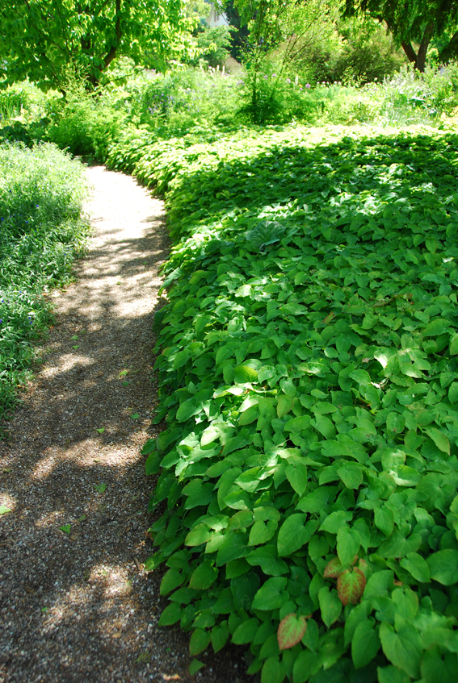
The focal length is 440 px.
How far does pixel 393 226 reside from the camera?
363cm

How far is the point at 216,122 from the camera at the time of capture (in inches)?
411

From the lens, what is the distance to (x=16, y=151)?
6969 mm

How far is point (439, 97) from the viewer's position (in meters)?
11.4

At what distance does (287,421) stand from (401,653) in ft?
3.13

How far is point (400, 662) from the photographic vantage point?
117 centimetres

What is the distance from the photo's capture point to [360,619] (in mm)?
1292

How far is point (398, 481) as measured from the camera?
5.34ft

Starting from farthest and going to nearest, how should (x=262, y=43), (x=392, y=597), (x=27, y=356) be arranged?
(x=262, y=43) > (x=27, y=356) > (x=392, y=597)

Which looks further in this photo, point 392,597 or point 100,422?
point 100,422

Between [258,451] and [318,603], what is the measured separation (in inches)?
24.2

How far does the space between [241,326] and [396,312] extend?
3.08ft

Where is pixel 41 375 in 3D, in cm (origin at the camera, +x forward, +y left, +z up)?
(321, 137, -25)

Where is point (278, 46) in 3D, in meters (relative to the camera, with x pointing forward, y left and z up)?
(15.45, -1.73, 10.41)

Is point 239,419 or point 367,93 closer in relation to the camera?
point 239,419

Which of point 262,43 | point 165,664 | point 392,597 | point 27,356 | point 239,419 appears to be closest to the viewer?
point 392,597

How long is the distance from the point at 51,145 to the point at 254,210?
17.0ft

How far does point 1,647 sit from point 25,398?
5.33ft

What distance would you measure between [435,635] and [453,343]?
1.45 metres

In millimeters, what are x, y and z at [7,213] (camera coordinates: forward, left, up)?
(4770, 2404, 1395)

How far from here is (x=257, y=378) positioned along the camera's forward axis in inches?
88.7

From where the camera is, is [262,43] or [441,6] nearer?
[441,6]

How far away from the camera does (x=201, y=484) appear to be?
6.25 ft
